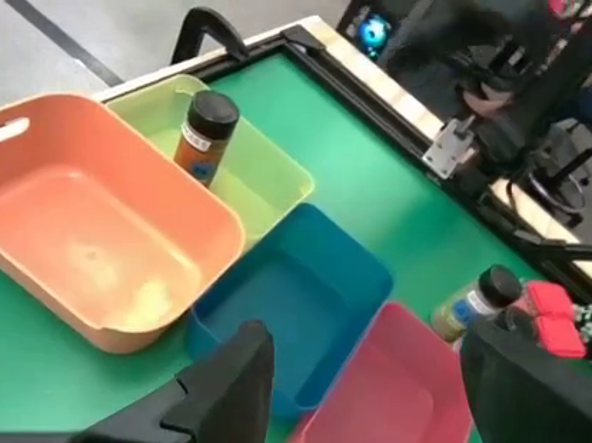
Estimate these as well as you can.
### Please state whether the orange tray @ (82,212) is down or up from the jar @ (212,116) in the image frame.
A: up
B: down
B

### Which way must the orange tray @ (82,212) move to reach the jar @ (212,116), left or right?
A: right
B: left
A

